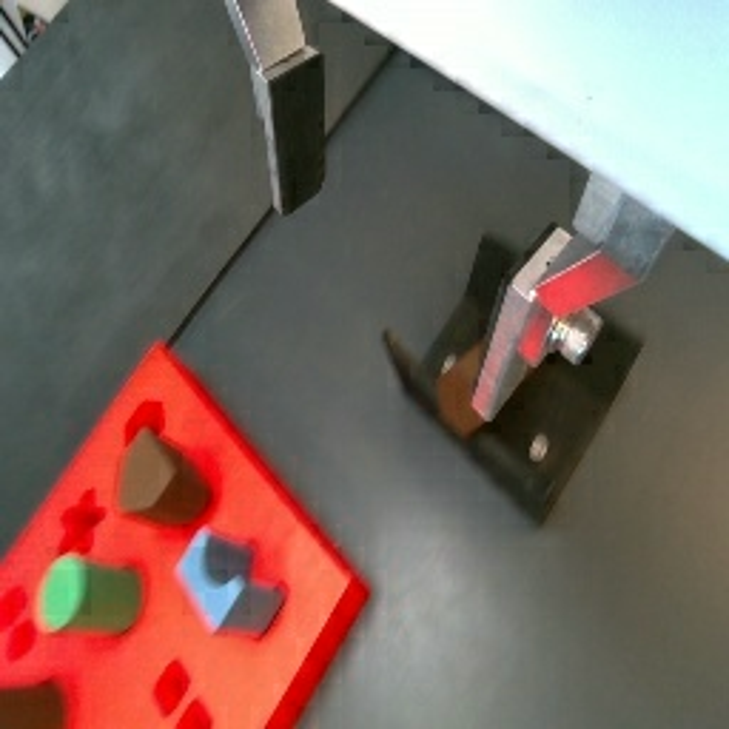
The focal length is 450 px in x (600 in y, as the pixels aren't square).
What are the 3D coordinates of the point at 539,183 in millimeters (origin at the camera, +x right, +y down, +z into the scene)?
(155, -116, 373)

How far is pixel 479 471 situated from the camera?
12.31 inches

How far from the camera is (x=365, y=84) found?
0.465 m

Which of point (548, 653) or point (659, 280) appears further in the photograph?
point (659, 280)

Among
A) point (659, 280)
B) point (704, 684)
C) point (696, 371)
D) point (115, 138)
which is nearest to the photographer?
point (704, 684)

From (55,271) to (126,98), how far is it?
0.132 m

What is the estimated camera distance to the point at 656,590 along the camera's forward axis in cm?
26.1

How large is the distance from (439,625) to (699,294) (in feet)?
0.812

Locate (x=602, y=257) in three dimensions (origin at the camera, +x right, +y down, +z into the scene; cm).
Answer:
(5.1, -1.7, 9.1)

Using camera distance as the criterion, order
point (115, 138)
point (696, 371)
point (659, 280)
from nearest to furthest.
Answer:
1. point (696, 371)
2. point (659, 280)
3. point (115, 138)

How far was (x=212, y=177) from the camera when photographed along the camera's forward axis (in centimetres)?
42.5

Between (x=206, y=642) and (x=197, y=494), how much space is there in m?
0.070

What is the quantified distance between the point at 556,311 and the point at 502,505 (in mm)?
223

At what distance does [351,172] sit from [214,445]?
0.240 meters

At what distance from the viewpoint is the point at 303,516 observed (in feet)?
1.008

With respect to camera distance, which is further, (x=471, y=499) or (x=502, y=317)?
(x=471, y=499)

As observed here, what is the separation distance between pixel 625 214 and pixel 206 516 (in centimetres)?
28.9

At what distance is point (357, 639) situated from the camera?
30.1 centimetres

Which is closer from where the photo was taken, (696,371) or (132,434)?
(696,371)

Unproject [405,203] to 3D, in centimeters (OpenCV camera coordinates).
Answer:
(4.6, -11.2, 40.7)

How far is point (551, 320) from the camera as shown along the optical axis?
106mm

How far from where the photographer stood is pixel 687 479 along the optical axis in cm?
27.4

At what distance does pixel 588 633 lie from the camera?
265 mm
